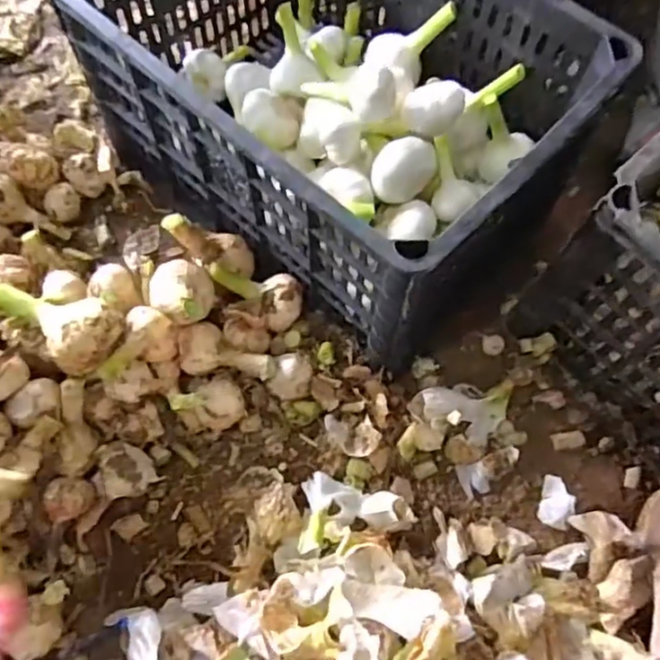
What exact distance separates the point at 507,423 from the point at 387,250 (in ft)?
0.896

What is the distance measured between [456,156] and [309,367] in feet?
0.831

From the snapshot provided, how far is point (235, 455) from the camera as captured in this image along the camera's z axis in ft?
2.017

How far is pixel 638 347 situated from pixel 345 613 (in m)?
0.336

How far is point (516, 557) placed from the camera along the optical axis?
57.1 centimetres

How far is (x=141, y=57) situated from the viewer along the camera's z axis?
0.520 meters

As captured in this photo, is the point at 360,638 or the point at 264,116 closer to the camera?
the point at 360,638

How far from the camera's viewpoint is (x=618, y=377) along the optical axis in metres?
0.592

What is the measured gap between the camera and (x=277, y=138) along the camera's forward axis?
0.647m

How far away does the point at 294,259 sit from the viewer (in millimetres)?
597

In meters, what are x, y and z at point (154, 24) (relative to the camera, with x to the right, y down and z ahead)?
(-0.182, -0.311, 0.667)

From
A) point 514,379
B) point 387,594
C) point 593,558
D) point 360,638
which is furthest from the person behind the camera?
point 514,379

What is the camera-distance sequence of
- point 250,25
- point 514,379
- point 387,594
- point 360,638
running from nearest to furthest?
point 360,638 < point 387,594 < point 514,379 < point 250,25

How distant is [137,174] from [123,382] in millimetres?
282

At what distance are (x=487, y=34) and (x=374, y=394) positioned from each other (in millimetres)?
353

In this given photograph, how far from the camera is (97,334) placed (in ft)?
1.732

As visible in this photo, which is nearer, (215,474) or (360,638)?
(360,638)

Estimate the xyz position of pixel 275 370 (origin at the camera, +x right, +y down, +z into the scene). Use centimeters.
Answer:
(-5.3, 4.1, 60.0)

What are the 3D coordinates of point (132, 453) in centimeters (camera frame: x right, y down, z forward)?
(-18.4, 11.6, 57.2)

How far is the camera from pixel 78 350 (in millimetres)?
526

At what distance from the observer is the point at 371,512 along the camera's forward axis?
1.853 ft

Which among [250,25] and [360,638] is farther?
[250,25]

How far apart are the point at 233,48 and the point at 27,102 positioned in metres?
0.272
